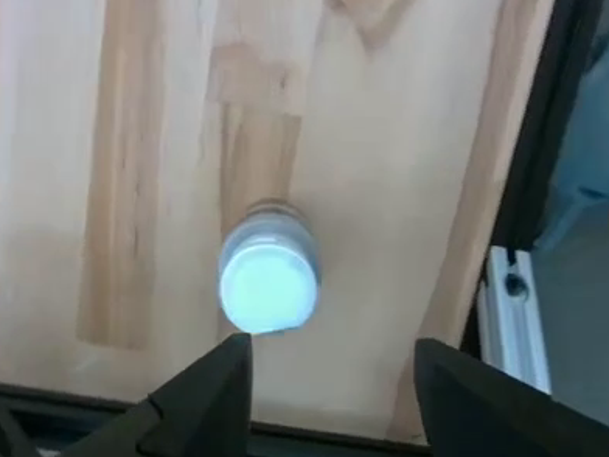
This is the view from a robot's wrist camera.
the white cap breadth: 2.7 centimetres
